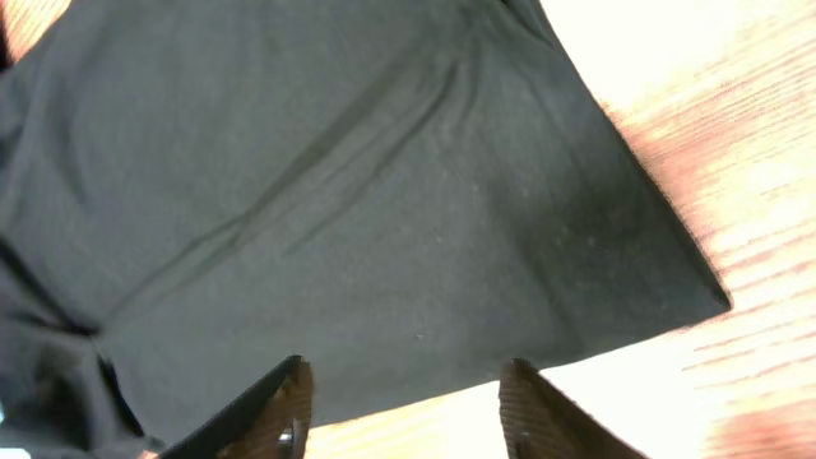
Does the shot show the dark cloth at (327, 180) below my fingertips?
No.

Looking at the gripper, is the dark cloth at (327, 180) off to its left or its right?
Left.

